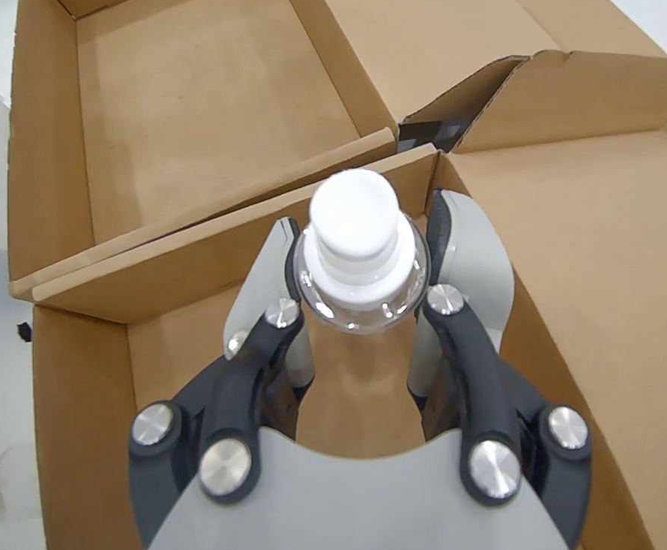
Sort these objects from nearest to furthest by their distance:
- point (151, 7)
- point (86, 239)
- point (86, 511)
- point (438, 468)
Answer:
point (438, 468), point (86, 511), point (86, 239), point (151, 7)

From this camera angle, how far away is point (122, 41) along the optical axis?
31.6cm

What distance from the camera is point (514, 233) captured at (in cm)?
15.5

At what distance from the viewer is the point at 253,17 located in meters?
0.298

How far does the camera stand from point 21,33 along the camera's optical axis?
253mm

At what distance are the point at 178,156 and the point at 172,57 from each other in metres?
0.107

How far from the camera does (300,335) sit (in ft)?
0.302

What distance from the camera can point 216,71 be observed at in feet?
0.944

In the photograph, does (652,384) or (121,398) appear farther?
(121,398)

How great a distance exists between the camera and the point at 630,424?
0.132 meters

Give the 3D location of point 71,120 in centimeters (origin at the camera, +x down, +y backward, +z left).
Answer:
(-12.0, -28.1, 20.6)

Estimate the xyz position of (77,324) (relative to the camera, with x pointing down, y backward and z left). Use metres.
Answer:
(0.025, -0.207, 0.135)

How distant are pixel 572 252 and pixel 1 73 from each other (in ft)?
1.675

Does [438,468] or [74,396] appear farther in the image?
[74,396]

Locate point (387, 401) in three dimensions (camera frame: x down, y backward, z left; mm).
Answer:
(69, -207, -29)

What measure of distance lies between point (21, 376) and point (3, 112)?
0.547 ft

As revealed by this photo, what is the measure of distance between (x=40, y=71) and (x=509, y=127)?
1.094ft

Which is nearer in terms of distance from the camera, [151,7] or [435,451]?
[435,451]

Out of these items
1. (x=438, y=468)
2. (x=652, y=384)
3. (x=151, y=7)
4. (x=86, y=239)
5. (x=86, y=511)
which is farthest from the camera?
(x=151, y=7)

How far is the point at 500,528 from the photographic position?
54mm

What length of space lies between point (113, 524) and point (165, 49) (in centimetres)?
33.8

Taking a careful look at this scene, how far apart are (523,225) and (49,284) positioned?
225 millimetres

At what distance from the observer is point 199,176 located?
26.4 centimetres
